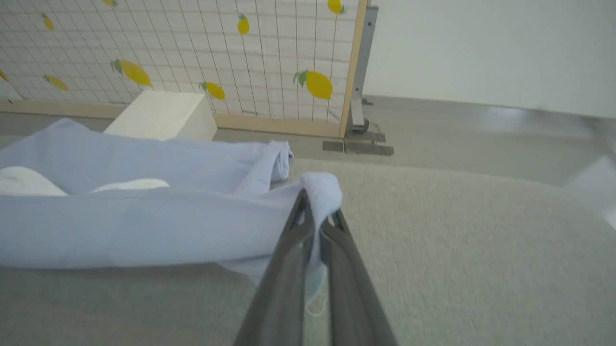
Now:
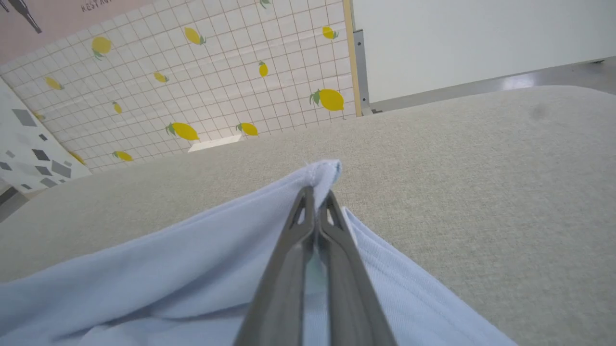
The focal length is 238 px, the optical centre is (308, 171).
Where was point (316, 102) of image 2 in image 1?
[301, 83]
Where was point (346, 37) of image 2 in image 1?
[355, 16]
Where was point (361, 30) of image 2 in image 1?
[376, 9]
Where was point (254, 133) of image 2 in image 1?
[220, 97]
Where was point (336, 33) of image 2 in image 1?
[344, 9]
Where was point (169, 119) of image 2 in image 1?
[116, 54]
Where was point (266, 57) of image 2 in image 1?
[249, 11]
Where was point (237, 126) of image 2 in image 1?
[200, 83]
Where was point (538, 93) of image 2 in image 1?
[548, 217]
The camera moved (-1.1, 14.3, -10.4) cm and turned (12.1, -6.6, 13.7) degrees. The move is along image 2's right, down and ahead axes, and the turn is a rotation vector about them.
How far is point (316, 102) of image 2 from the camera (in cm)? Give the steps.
Match in image 1: (301, 83)
Lens distortion: small
Corrected for the turn = (301, 83) rotated by (-12.1, 6.6, -13.7) degrees = (314, 137)
Shift in y = 137 − 102 = 35 px
Pixels from centre = 137 − 171 = -34 px
Depth = (focal length × move down − pixels from centre × move ahead) ÷ shift = (238 × 14.3 − (-34) × (-10.4)) ÷ 35 = (3403.4 − 353.6) ÷ 35 = 3049.8 ÷ 35 = 87.1 cm
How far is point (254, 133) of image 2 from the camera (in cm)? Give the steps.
Match in image 1: (220, 97)
Lens distortion: small
Corrected for the turn = (220, 97) rotated by (-12.1, 6.6, -13.7) degrees = (244, 169)
Shift in y = 169 − 133 = 36 px
Pixels from centre = 169 − 171 = -2 px
Depth = (focal length × move down − pixels from centre × move ahead) ÷ shift = (238 × 14.3 − (-2) × (-10.4)) ÷ 36 = (3403.4 − 20.8) ÷ 36 = 3382.6 ÷ 36 = 94.0 cm
